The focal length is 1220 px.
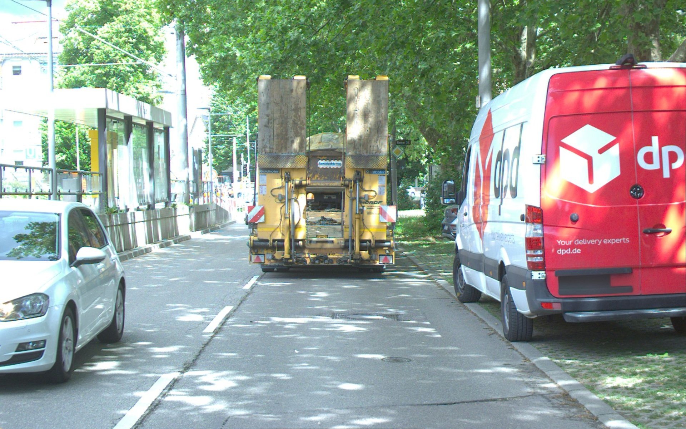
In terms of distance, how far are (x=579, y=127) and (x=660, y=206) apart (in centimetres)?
97

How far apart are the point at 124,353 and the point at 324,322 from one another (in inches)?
124

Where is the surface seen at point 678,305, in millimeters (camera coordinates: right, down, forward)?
(2965, 827, 10750)

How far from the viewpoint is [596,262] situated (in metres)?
10.7

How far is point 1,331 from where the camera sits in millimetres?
9439

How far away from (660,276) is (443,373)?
2075 millimetres

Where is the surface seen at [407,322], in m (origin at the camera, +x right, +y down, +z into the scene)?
(0.79, 1.32, 14.54)

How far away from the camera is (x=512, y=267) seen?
12.6m

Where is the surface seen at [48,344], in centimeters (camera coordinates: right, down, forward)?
(-232, 106, 972)

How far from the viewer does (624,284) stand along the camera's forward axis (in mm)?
10716

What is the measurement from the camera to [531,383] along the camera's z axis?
9909 millimetres

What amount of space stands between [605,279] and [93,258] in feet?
14.9

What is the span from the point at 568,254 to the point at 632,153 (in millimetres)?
1038

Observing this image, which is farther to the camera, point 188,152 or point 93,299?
point 188,152

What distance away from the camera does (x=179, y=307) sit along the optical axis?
16211 mm

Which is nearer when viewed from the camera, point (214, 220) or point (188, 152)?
point (188, 152)

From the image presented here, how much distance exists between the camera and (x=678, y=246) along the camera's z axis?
10.7 m

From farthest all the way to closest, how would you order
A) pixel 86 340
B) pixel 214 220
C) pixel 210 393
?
pixel 214 220, pixel 86 340, pixel 210 393

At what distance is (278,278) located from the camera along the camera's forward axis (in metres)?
21.4

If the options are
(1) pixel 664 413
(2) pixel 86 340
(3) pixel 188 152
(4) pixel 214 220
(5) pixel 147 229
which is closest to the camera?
(1) pixel 664 413

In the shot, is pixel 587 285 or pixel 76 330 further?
pixel 587 285

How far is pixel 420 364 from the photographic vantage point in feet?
35.9

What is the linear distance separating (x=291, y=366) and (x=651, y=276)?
325cm
